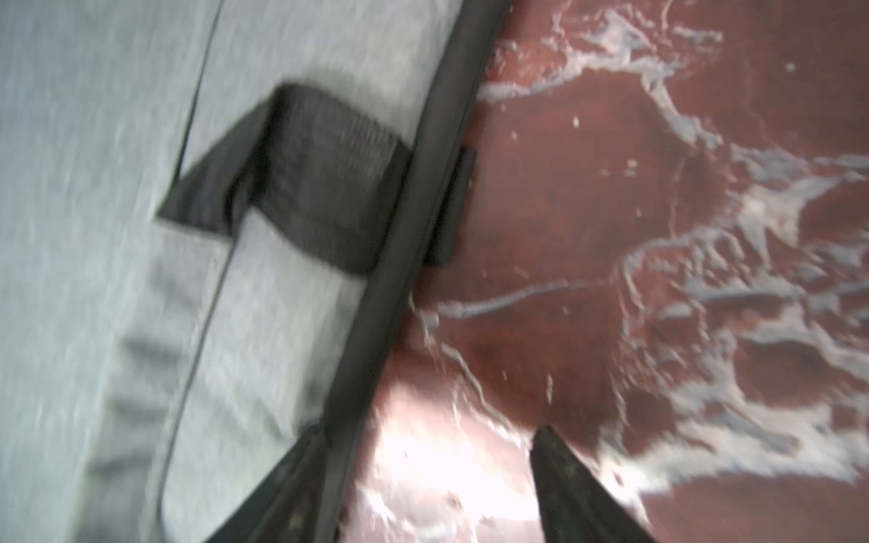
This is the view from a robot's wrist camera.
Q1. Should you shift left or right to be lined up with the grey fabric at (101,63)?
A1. left

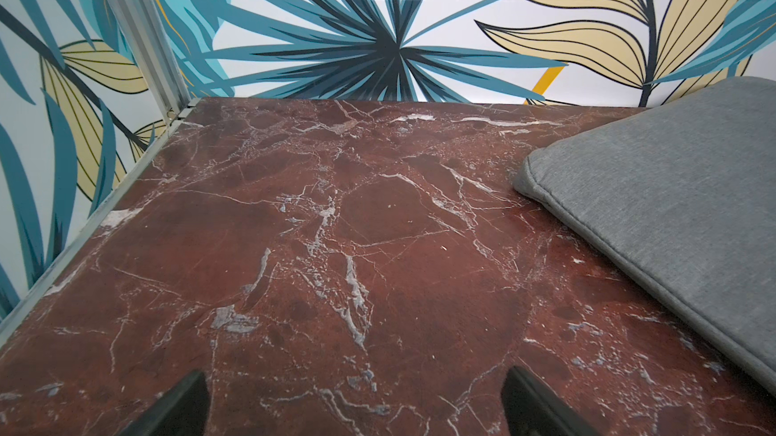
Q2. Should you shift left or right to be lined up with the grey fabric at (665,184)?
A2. right

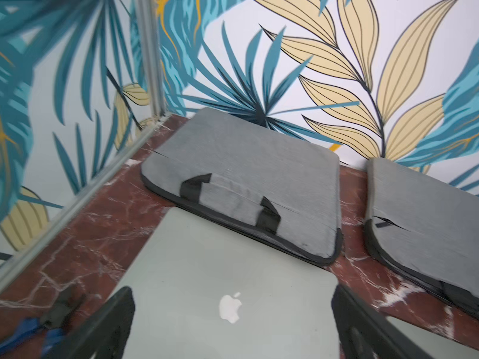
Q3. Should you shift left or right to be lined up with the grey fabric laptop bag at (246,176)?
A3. right

